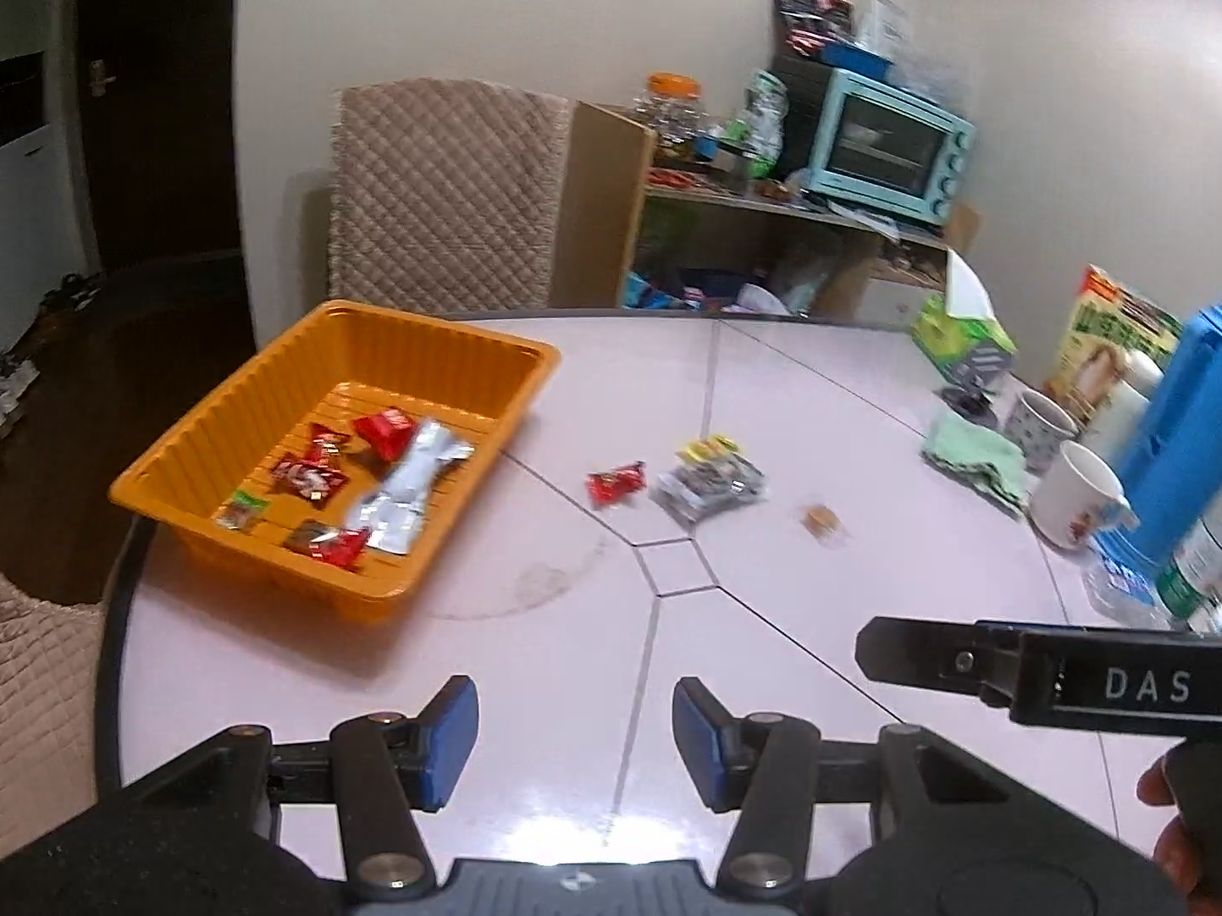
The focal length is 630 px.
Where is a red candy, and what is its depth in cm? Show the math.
Pixel: (616, 485)
Edge pixels: (588, 492), (645, 477)
Apparent span = sqrt((645 - 588)**2 + (492 - 477)**2) = 59 px
Physical span ~ 4.3 cm
Depth = focal length * physical span / apparent span = 630 * 4.3 / 59 = 45.9 cm
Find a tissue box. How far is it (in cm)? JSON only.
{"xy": [962, 339], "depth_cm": 69.2}
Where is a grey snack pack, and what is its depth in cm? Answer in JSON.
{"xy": [710, 485], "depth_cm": 45.0}
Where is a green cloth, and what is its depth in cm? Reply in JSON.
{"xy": [979, 454], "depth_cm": 55.6}
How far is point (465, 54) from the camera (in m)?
1.013
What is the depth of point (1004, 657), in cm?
12.5
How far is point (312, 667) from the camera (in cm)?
33.0
